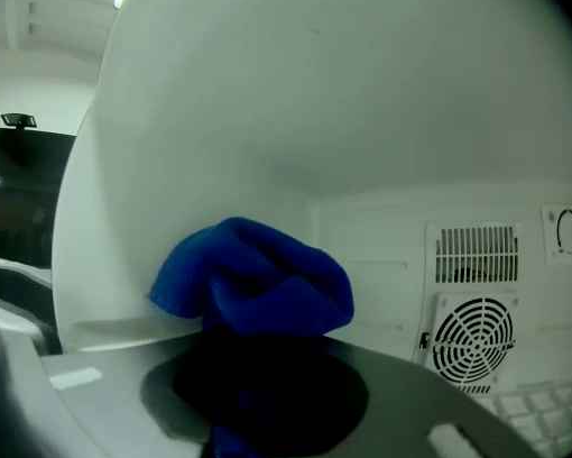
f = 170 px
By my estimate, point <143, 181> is 6 centimeters from the camera.
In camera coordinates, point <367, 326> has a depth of 15 centimeters.
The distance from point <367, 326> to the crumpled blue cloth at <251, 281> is 14 centimeters.
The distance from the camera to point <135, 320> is 5 centimeters.
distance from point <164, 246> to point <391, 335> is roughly 20 centimeters
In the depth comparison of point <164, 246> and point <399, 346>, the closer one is point <164, 246>.
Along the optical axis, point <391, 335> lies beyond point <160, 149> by 7 centimeters.
